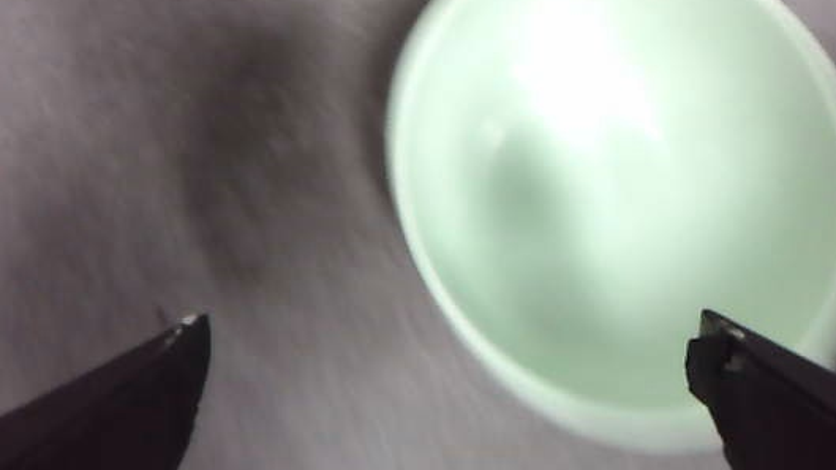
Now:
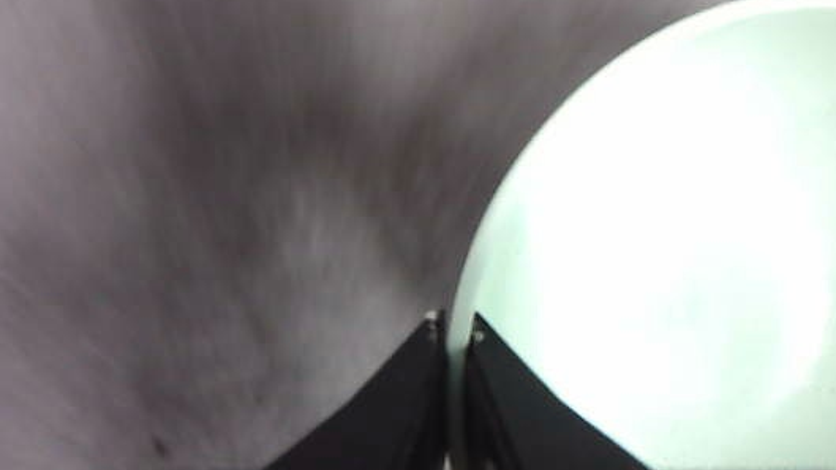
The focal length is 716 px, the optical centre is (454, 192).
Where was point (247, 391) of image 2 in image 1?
[245, 273]
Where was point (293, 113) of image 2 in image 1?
[281, 20]
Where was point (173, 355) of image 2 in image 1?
[173, 239]
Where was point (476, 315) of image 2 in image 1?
moved
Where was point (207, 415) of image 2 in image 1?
[208, 294]
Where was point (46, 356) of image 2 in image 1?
[53, 240]
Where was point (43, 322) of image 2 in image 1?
[49, 208]
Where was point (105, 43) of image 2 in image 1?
out of view
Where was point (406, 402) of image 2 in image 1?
on the gripper
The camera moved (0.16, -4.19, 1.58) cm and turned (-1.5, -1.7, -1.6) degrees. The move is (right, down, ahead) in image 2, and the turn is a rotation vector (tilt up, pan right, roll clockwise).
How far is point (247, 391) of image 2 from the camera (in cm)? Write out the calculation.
Match in image 1: (245, 273)
Lens distortion: small
Without the rotation = (245, 273) rotated by (1.5, 1.7, 1.6) degrees = (266, 248)
Shift in y = 248 - 391 = -143 px
Pixels from centre = 248 - 192 = 56 px
Depth = (focal length · move down - pixels from centre · move ahead) / shift = (716 · (-4.19) - 56 · 1.58) / (-143) = (-3000.04 - 88.48) / (-143) = -3088.52 / (-143) = 21.6 cm
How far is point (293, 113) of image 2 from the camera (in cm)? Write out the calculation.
Match in image 1: (281, 20)
Lens distortion: small
Without the rotation = (281, 20) rotated by (1.5, 1.7, 1.6) degrees = (307, -3)
Shift in y = -3 - 113 = -116 px
Pixels from centre = -3 - 192 = -195 px
Depth = (focal length · move down - pixels from centre · move ahead) / shift = (716 · (-4.19) - (-195) · 1.58) / (-116) = (-3000.04 - (-308.1)) / (-116) = -2691.94 / (-116) = 23.2 cm
